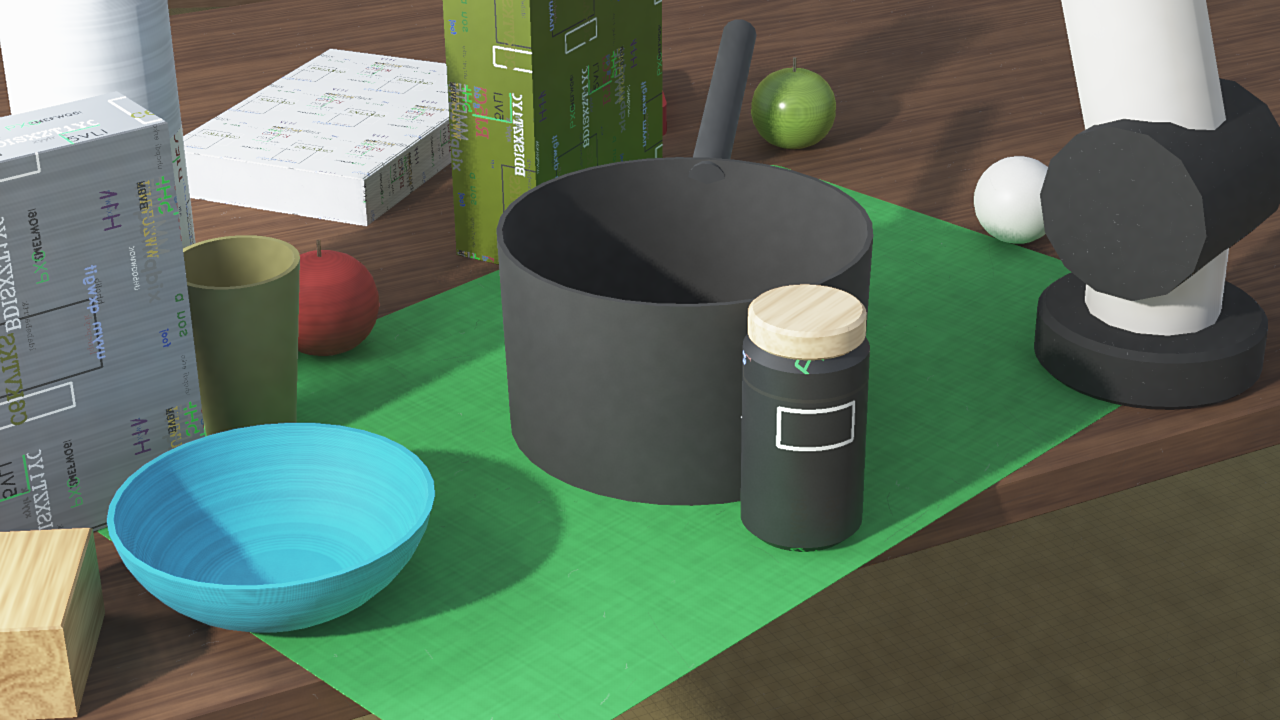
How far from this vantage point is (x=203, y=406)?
1128 millimetres

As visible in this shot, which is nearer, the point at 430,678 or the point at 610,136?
the point at 430,678

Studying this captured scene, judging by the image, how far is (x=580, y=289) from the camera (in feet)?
3.97

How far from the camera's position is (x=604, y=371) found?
1.05m

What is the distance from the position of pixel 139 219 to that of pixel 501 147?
341 millimetres

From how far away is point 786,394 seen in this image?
39.01 inches

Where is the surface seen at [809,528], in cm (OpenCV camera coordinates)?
(8.3, 8.2, 102.2)

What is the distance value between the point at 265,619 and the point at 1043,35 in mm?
1040

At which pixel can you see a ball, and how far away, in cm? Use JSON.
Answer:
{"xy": [1011, 199], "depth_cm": 133.5}

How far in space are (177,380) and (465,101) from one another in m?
0.33

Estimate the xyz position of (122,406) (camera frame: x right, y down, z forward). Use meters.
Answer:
(-0.258, 0.023, 1.042)

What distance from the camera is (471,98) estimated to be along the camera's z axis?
130.3 cm

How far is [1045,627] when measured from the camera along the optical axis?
82.16 inches

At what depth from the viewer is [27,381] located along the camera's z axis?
3.295ft

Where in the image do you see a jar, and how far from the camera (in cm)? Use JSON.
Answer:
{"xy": [804, 417], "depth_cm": 99.4}

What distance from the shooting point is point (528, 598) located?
1.00 m

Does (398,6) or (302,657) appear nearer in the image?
(302,657)

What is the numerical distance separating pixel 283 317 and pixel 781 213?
290mm

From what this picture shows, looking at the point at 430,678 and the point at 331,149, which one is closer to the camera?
the point at 430,678
